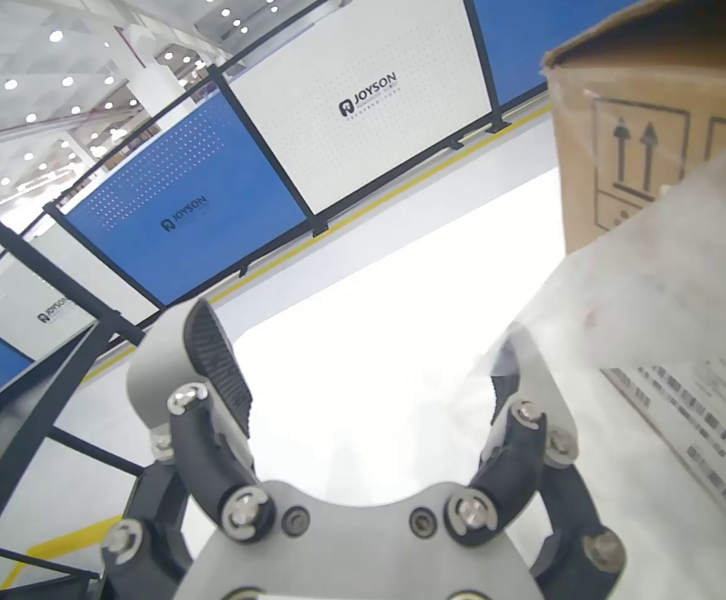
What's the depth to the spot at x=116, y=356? ~8.1 ft
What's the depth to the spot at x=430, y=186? ~6.3 ft
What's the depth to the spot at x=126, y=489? ~4.1 ft
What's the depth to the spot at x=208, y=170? ~6.6 ft
